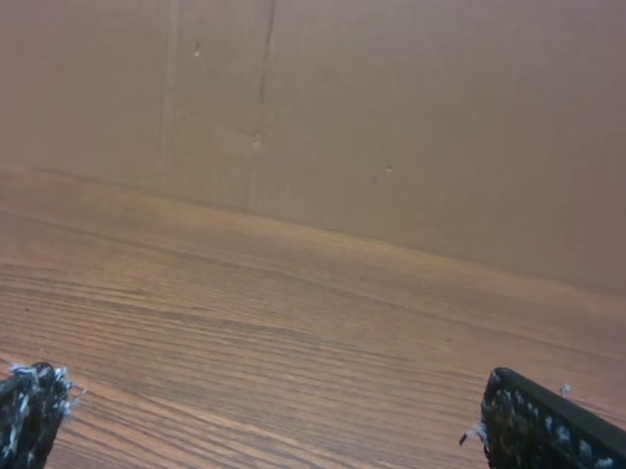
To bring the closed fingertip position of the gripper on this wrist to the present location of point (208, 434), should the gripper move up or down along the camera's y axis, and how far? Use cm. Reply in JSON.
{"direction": "down", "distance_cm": 10.4}

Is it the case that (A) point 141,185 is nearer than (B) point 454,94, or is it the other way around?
(B) point 454,94

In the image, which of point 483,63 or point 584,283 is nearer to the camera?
point 483,63

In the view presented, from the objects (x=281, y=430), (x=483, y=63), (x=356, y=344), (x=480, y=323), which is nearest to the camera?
(x=281, y=430)

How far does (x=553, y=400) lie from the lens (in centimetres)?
7.9

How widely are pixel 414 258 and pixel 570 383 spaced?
23.7 centimetres

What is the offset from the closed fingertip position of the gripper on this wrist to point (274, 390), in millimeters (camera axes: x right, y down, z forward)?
(-23, 90, 241)

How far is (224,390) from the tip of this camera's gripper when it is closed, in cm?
25.5

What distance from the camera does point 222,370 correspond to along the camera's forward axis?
344 mm

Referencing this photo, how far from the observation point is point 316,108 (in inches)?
22.73

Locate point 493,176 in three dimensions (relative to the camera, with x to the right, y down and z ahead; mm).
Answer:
(237, -77, 579)

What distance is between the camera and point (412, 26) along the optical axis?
526mm

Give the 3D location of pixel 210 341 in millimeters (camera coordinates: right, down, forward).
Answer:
(-92, 96, 372)

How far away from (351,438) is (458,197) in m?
0.39

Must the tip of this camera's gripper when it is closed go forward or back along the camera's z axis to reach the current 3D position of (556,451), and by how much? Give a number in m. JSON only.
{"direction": "back", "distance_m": 0.019}

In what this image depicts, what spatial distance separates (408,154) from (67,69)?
1.696 feet

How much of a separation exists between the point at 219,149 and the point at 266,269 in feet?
0.72

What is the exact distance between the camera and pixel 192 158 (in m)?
0.63

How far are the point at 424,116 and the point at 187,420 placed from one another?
457mm

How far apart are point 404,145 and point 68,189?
0.50 meters

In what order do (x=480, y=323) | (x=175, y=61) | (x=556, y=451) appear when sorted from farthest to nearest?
(x=175, y=61)
(x=480, y=323)
(x=556, y=451)

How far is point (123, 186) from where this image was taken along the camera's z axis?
0.66 metres

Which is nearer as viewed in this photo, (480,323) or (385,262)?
(480,323)

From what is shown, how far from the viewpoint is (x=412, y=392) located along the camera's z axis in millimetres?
363

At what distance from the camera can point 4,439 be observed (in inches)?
2.69

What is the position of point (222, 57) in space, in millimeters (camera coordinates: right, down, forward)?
(-125, -242, 569)

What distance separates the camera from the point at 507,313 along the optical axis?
51.1 cm
